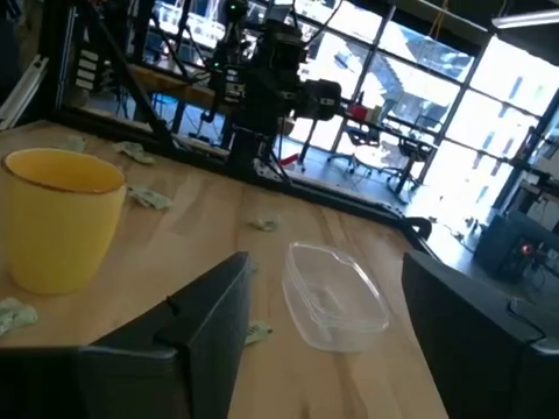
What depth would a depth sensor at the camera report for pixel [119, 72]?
About 684 millimetres

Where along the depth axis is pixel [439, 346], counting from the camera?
About 85 millimetres

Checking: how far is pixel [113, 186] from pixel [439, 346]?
About 315 millimetres

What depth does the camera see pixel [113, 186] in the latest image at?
About 338 millimetres

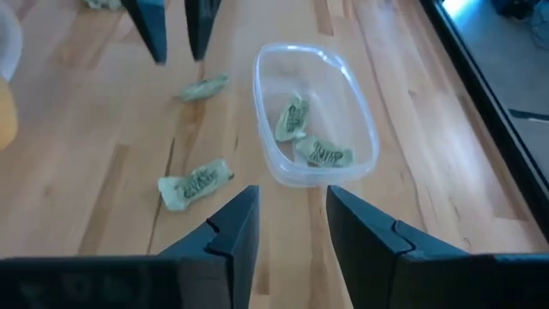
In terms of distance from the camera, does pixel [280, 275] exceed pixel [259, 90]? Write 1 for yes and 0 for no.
0

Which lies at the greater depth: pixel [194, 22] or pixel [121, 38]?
Pixel [121, 38]

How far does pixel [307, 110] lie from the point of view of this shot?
About 276 millimetres

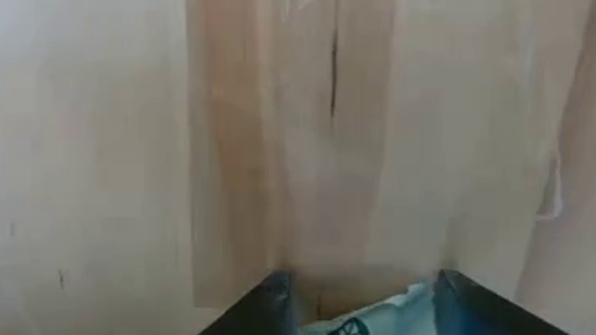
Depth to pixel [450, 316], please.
About 92 millimetres

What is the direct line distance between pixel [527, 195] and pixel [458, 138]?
About 19 millimetres

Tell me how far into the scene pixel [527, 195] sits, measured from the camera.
About 97 millimetres

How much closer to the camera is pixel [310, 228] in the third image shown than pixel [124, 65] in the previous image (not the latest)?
177 millimetres

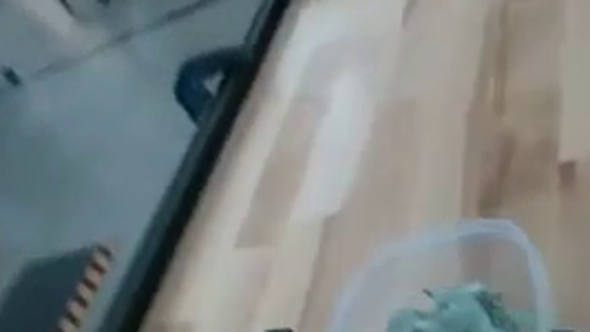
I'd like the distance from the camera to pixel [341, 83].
About 555 millimetres

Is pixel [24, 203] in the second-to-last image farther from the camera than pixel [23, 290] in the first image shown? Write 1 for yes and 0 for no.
0

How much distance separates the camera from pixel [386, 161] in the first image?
About 4719 millimetres

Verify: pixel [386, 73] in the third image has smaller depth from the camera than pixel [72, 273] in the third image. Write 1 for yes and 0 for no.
1

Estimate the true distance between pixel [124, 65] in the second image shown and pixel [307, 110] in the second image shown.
About 189 millimetres

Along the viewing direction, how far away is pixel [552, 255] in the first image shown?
About 3344 millimetres

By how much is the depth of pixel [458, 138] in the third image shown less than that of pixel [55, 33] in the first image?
554 millimetres

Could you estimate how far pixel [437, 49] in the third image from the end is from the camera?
About 419 millimetres

